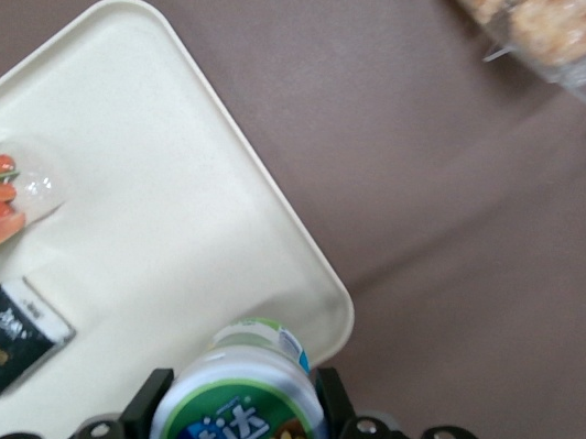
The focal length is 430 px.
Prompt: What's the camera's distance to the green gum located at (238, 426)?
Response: ~0.117 metres

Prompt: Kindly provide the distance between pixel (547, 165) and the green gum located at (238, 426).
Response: ~0.257 metres

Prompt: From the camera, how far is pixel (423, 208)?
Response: ~0.281 metres

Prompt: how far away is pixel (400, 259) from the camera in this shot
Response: ~0.285 metres

